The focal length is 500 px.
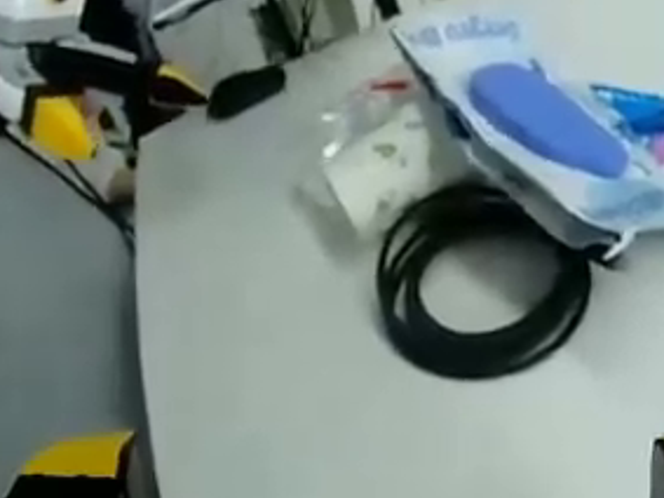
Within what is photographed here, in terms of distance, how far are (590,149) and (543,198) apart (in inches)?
2.40

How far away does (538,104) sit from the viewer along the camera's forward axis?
0.249 m

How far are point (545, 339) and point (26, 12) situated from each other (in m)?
0.361

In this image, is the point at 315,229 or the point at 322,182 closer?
the point at 315,229

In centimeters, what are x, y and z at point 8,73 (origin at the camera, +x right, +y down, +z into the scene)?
(-20.5, -10.3, 24.7)

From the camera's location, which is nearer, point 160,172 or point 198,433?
point 198,433

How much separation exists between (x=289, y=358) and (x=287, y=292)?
50mm

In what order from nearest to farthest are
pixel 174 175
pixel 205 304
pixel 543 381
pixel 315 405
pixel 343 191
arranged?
1. pixel 543 381
2. pixel 315 405
3. pixel 343 191
4. pixel 205 304
5. pixel 174 175

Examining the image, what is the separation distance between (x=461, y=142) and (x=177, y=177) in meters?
0.329

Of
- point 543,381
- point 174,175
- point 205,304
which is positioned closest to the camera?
point 543,381

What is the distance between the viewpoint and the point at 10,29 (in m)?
0.257

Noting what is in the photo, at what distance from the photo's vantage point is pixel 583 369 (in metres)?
0.188

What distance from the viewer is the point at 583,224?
17.4cm

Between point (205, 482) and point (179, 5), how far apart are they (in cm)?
50.4

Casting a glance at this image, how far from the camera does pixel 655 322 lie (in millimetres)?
187

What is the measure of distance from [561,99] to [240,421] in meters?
0.252

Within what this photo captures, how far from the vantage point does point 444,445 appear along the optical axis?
189mm

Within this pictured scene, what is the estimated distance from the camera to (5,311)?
0.273 meters

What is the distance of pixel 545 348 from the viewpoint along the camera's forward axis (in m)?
0.197

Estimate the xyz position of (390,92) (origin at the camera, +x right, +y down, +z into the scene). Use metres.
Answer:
(0.039, -0.106, 0.326)

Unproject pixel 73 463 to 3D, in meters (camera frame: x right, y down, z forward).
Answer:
(-0.054, 0.045, 0.086)

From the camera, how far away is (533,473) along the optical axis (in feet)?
0.541

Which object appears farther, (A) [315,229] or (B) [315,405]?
(A) [315,229]
